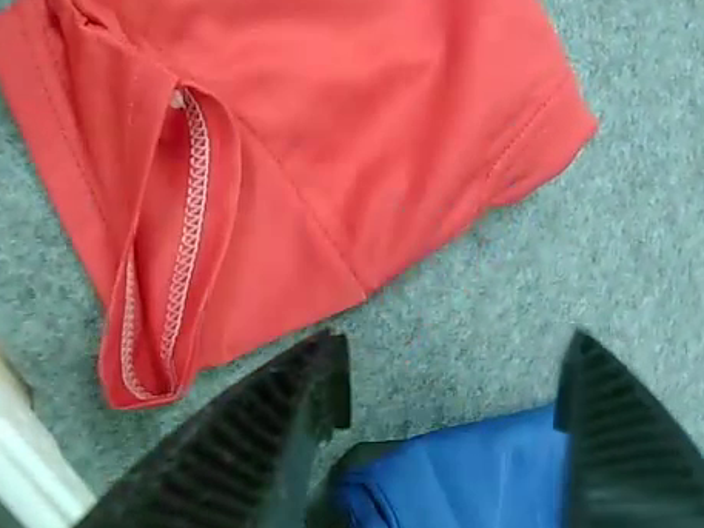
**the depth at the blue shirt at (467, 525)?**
24.7 cm.

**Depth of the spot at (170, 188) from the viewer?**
21.6 cm.

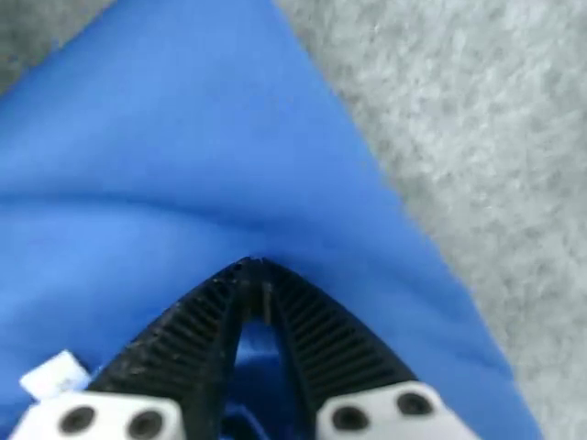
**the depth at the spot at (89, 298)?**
13.3 cm.

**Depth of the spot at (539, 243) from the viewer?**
13.6 cm.

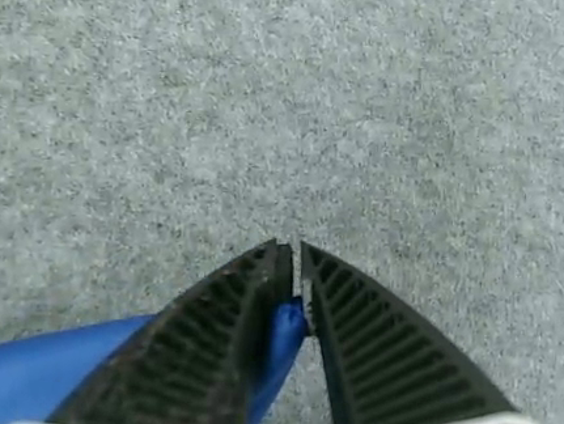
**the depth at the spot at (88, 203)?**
20.1 cm.

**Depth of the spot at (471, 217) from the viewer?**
24.6 cm.

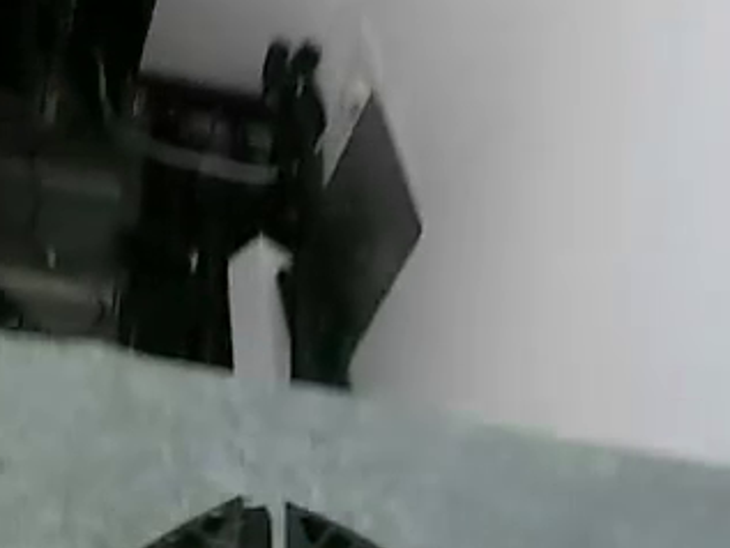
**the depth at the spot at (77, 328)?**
123.5 cm.

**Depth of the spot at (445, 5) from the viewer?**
103.6 cm.

